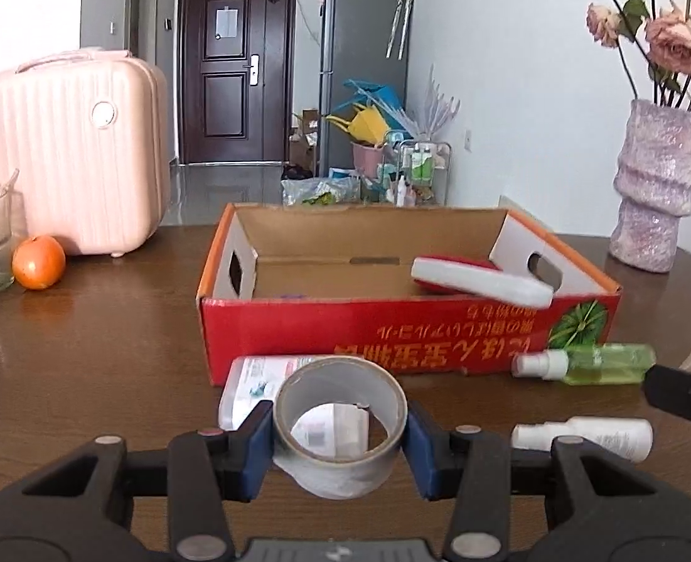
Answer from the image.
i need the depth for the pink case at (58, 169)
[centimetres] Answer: 45.2 cm
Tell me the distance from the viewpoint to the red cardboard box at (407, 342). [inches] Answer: 12.7 in
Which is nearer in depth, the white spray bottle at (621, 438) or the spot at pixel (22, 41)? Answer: The white spray bottle at (621, 438)
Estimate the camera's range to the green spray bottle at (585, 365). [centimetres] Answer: 32.7 cm
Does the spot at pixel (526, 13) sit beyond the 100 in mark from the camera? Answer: No
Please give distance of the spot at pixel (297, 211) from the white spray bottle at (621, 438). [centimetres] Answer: 38.4 cm
